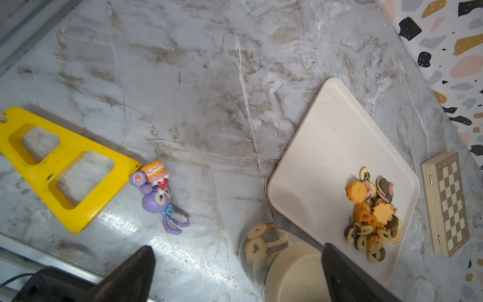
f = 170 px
If the gripper sweeps from the far right of the camera view to the far left, does it pass the purple bunny toy before or after passing its current position? Return JSON.

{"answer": "after"}

If the image were mirrored left to right before planning, on which side, right or left, would the purple bunny toy appear? Return JSON.

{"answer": "right"}

